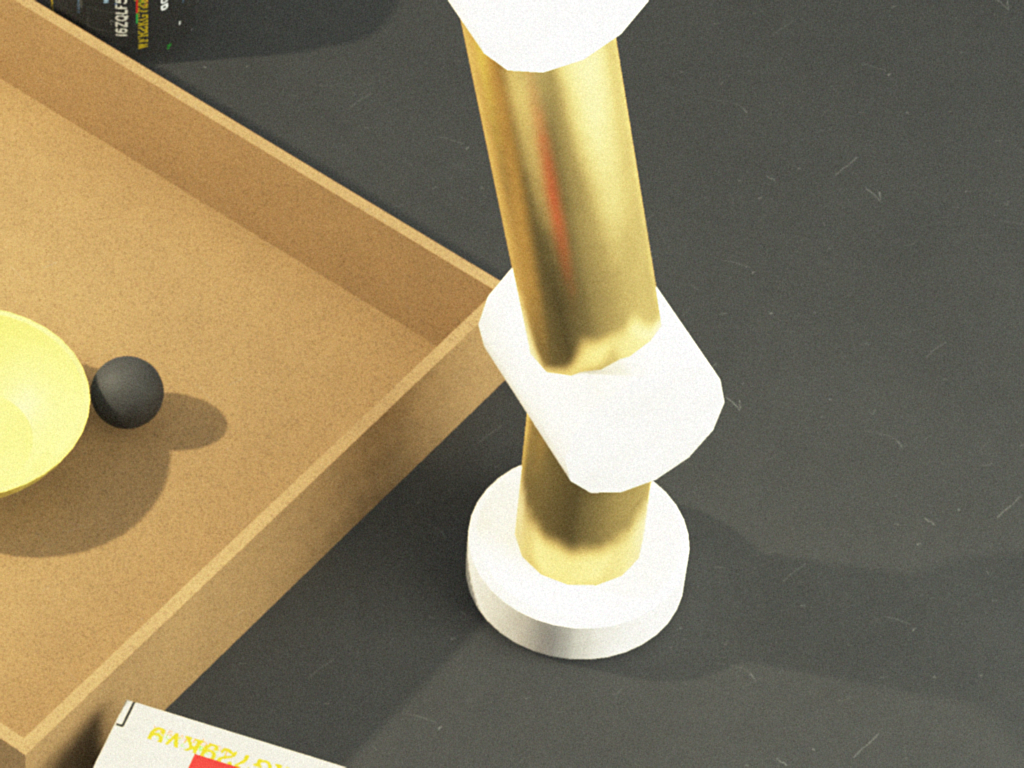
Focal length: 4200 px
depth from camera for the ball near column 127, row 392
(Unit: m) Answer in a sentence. The ball near column 127, row 392 sits 2.26 m from the camera.
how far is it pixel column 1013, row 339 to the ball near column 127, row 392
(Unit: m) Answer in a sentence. The estimated distance from the ball near column 127, row 392 to pixel column 1013, row 339 is 0.51 m.
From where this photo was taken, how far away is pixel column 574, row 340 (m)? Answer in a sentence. Pixel column 574, row 340 has a depth from the camera of 2.04 m.
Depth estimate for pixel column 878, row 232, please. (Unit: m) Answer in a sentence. The distance from the camera to pixel column 878, row 232 comes out to 2.42 m.
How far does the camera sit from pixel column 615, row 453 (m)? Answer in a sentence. The camera sees pixel column 615, row 453 at a depth of 2.09 m.
